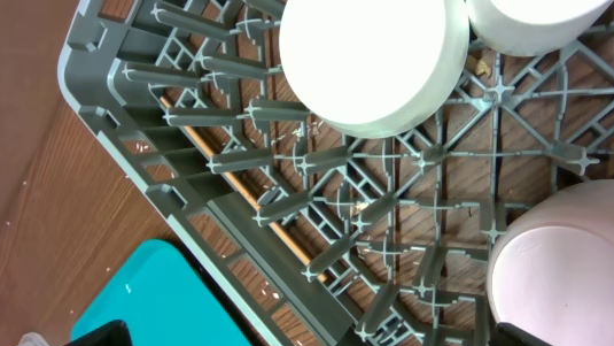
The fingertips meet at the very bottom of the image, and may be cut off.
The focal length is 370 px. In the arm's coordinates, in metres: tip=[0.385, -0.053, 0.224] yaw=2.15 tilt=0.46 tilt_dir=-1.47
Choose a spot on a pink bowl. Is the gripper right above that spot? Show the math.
Pink bowl: pixel (583, 285)
Where the gripper would land: (425, 193)
Gap right in the picture ≈ 0.088 m
Gap up in the picture ≈ -0.021 m
Picture right, in the arm's axes = (cos(yaw), sin(yaw)) = (cos(2.15), sin(2.15)) = (-0.547, 0.837)
Picture up, in the arm's axes = (-sin(yaw), cos(yaw)) = (-0.837, -0.547)
Move = gap right * picture right + gap up * picture up = 0.088 * (-0.547, 0.837) + (-0.021) * (-0.837, -0.547) = (-0.031, 0.085) m
Goal = tip + move = (0.385, -0.053) + (-0.031, 0.085) = (0.354, 0.032) m
Length of the move = sqrt((-0.031)^2 + 0.085^2) = 0.090 m
Lined up (within 0.02 m)? 0.090 >= 0.02, so no
